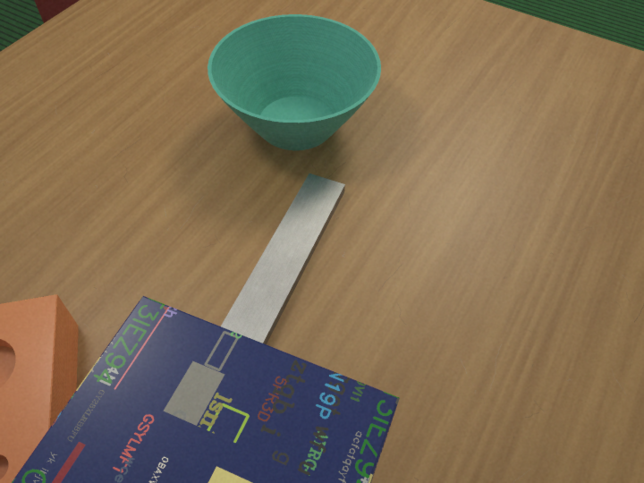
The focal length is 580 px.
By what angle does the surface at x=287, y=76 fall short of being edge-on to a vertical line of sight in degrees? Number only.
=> 31
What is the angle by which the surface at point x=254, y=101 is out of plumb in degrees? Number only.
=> 31
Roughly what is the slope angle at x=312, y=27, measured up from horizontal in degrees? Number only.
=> 65
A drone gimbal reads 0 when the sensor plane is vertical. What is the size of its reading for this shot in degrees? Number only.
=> 54
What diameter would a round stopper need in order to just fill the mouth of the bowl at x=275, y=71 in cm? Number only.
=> 12.8
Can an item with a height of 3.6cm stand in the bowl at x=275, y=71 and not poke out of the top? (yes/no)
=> Yes.
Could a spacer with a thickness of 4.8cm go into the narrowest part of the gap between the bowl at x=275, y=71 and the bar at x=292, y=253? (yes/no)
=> No.
